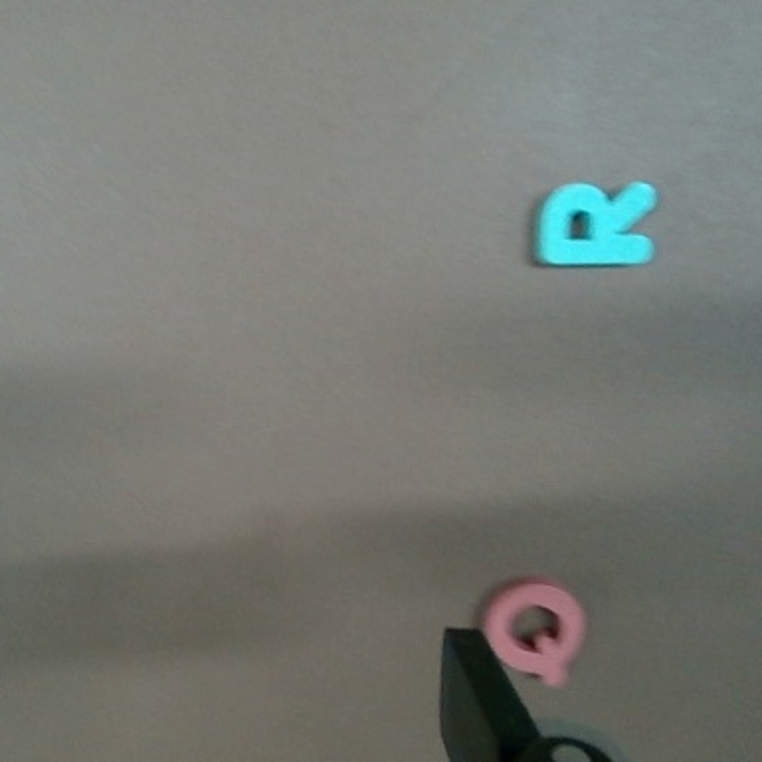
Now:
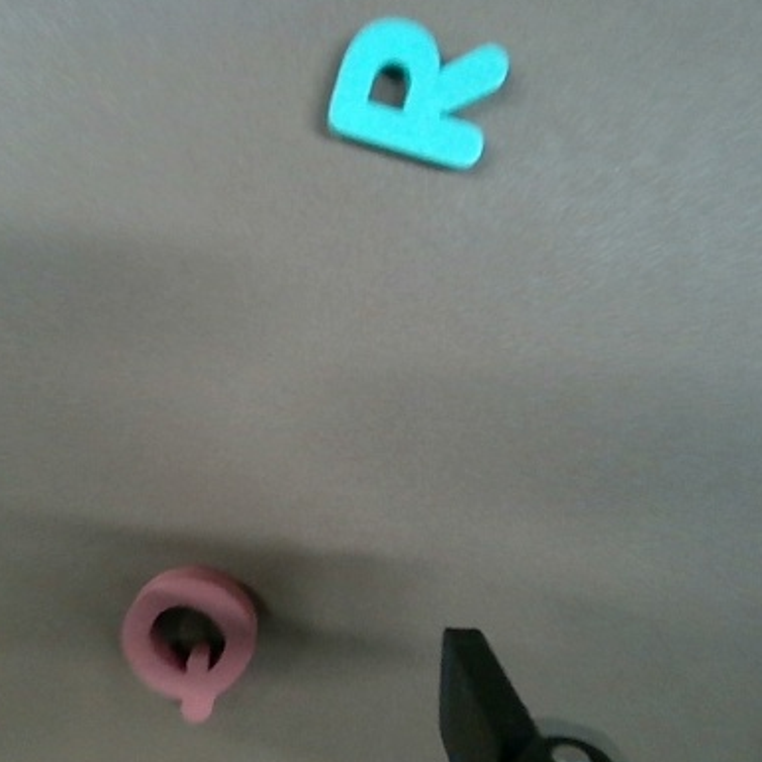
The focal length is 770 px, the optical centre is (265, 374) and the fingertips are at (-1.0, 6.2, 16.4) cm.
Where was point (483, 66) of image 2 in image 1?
[639, 195]
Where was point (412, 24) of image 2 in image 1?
[586, 184]
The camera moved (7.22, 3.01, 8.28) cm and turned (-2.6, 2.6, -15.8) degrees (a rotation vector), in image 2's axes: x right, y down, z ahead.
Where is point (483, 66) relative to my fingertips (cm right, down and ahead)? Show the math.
In image 1: (639, 195)
Lens distortion: small
Corrected for the turn = (639, 195) rotated by (2.6, -2.6, 15.8) degrees = (639, 266)
Parallax in y = 266 - 66 = 200 px
Pixels from centre = 266 - 374 = -108 px
Depth = (focal length * move down - pixels from centre * move ahead) / parallax = (770 * 3.01 - (-108) * 8.28) / 200 = (2317.7 - (-894.24)) / 200 = 3211.94 / 200 = 16.1 cm
Right of the camera = (x - centre x) * depth / focal length = (483 - 265) * 16.1 / 770 = 4.6 cm
Down from the camera = (y - centre y) * depth / focal length = (66 - 374) * 16.1 / 770 = -6.4 cm
From the fingertips = (right, down, depth) - fingertips = (4.6, -6.4, 16.1) - (-1.0, 6.2, 16.4) = (5.6, -12.6, -0.3) cm
If I closed now, would that point be between the fingertips? no
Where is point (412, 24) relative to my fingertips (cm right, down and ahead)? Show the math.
In image 1: (586, 184)
Lens distortion: small
Corrected for the turn = (586, 184) rotated by (2.6, -2.6, 15.8) degrees = (593, 240)
Parallax in y = 240 - 24 = 216 px
Pixels from centre = 240 - 374 = -134 px
Depth = (focal length * move down - pixels from centre * move ahead) / parallax = (770 * 3.01 - (-134) * 8.28) / 216 = (2317.7 - (-1109.52)) / 216 = 3427.22 / 216 = 15.9 cm
Right of the camera = (x - centre x) * depth / focal length = (412 - 265) * 15.9 / 770 = 3.0 cm
Down from the camera = (y - centre y) * depth / focal length = (24 - 374) * 15.9 / 770 = -7.2 cm
From the fingertips = (right, down, depth) - fingertips = (3.0, -7.2, 15.9) - (-1.0, 6.2, 16.4) = (4.0, -13.4, -0.5) cm
If I closed now, would that point be between the fingertips? no
